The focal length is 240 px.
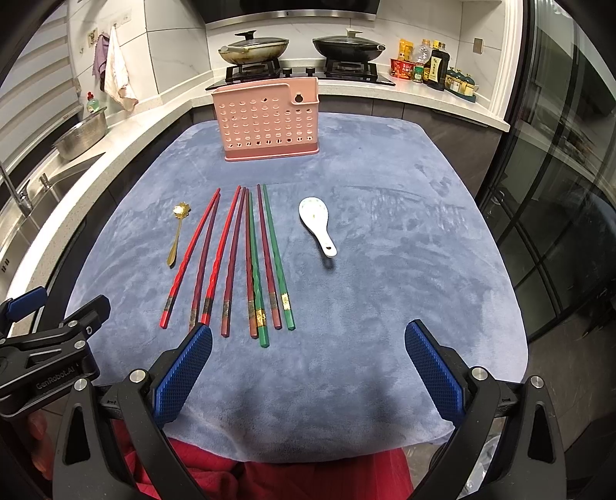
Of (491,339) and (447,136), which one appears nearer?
(491,339)

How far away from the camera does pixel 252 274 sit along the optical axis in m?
0.265

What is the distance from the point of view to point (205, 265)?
0.907ft

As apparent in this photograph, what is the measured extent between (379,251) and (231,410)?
0.787 feet

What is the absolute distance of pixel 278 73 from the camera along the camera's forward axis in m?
0.826

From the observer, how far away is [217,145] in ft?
1.552

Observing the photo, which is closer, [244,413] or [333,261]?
[244,413]

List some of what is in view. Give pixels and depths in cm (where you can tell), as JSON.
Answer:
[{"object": "gold spoon", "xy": [177, 234], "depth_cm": 30.9}, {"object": "white ceramic spoon", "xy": [319, 223], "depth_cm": 30.0}, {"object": "pink perforated utensil holder", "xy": [268, 123], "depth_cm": 36.5}, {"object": "dark glass door", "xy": [558, 192]}, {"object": "blue cloth", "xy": [404, 269], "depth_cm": 26.7}]

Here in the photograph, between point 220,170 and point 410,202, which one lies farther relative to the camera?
point 220,170

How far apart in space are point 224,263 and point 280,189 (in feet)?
0.503

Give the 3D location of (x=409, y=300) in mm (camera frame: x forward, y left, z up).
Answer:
(243, -109, -46)

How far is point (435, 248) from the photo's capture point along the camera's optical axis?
0.935 ft

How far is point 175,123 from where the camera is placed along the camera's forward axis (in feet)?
2.028

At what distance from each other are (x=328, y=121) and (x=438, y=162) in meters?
0.289

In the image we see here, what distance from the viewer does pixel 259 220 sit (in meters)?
0.321

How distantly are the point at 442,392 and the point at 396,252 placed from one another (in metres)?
0.230

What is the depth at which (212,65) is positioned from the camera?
962 mm

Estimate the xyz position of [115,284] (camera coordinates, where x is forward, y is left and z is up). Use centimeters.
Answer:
(25.8, 28.0, -3.8)
